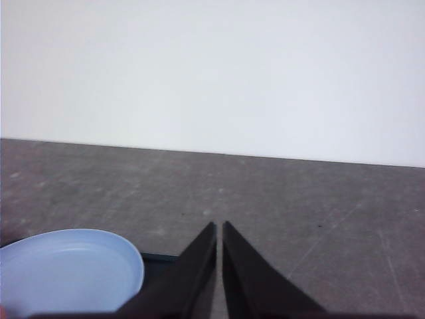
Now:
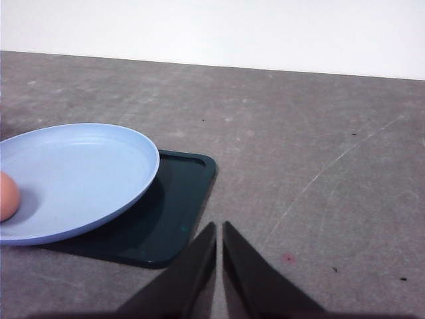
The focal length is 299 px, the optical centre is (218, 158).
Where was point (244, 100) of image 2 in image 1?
[219, 190]
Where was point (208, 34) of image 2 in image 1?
[185, 125]
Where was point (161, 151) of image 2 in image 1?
[144, 254]
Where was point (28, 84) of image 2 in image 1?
[11, 177]
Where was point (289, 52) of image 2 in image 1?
[258, 140]
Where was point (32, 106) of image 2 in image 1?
[15, 204]
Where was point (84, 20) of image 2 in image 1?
[68, 112]
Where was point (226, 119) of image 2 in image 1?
[204, 213]
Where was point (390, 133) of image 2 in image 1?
[351, 223]
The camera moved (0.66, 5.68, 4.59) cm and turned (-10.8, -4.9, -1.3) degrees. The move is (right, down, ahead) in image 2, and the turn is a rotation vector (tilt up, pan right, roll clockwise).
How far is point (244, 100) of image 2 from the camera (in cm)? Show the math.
Match in image 1: (219, 190)
Lens distortion: small
Corrected for the turn = (219, 190) rotated by (10.8, 4.9, 1.3) degrees = (245, 134)
Shift in y = 134 - 100 = 34 px
Pixels from centre = 134 - 158 = -24 px
Depth = (focal length × move down - pixels from centre × move ahead) / shift = (299 × 5.68 - (-24) × 4.59) / 34 = (1698.32 - (-110.16)) / 34 = 1808.48 / 34 = 53.2 cm
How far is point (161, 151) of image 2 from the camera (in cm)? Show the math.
Match in image 1: (144, 254)
Lens distortion: small
Corrected for the turn = (144, 254) rotated by (10.8, 4.9, 1.3) degrees = (172, 192)
Shift in y = 192 - 151 = 41 px
Pixels from centre = 192 - 158 = 34 px
Depth = (focal length × move down - pixels from centre × move ahead) / shift = (299 × 5.68 - 34 × 4.59) / 41 = (1698.32 - 156.06) / 41 = 1542.26 / 41 = 37.6 cm
